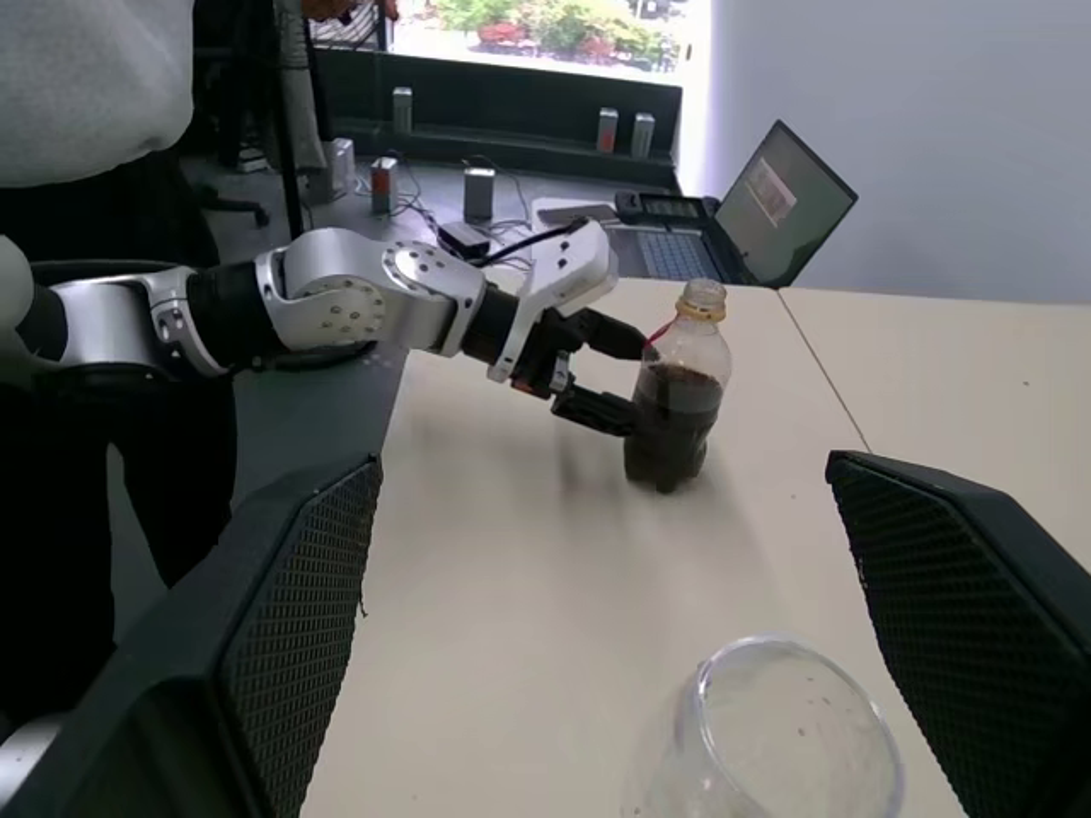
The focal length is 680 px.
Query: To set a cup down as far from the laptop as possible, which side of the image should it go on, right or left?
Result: Left.
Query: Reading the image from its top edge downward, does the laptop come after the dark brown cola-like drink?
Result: No.
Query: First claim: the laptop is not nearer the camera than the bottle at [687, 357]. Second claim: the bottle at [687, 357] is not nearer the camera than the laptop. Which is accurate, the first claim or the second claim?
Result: The first claim.
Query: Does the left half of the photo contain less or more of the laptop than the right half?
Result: Less.
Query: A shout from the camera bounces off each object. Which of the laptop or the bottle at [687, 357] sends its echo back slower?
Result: The laptop.
